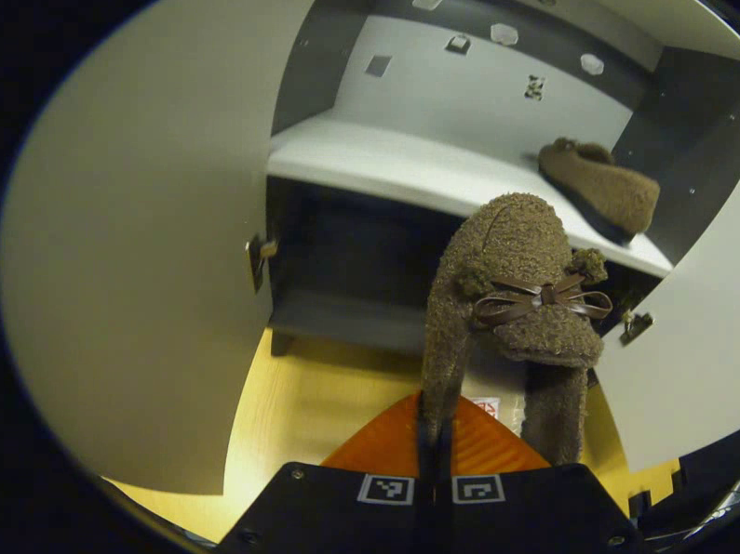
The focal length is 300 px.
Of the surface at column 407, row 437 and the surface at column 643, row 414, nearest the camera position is the surface at column 407, row 437.
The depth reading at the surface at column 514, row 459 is 3 inches.
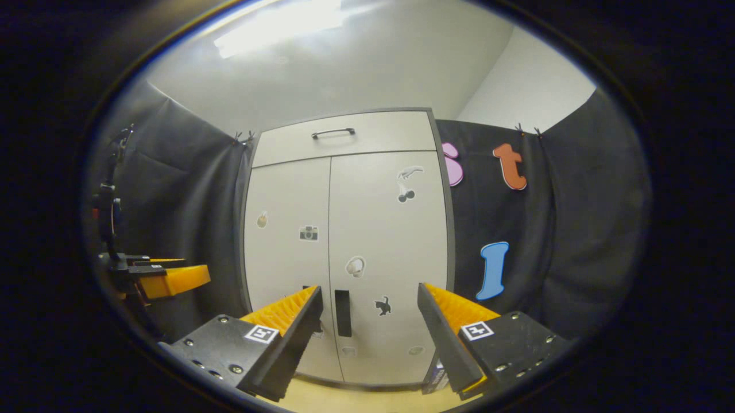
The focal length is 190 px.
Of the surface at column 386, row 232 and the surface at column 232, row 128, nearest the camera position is the surface at column 386, row 232.
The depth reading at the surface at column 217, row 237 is 25 inches.
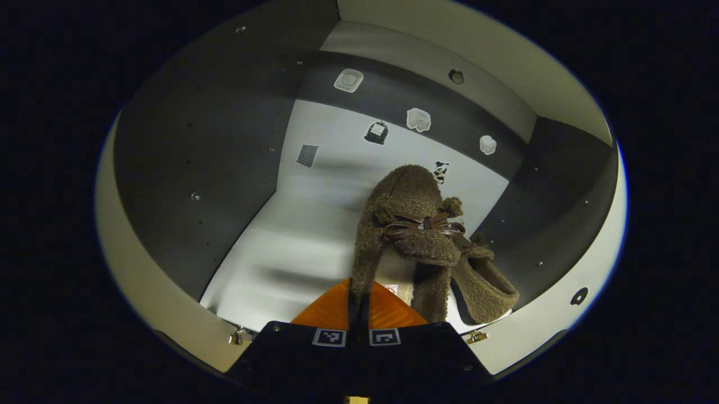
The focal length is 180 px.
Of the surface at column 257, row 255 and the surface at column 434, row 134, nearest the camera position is the surface at column 257, row 255.
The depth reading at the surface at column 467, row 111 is 9 inches.
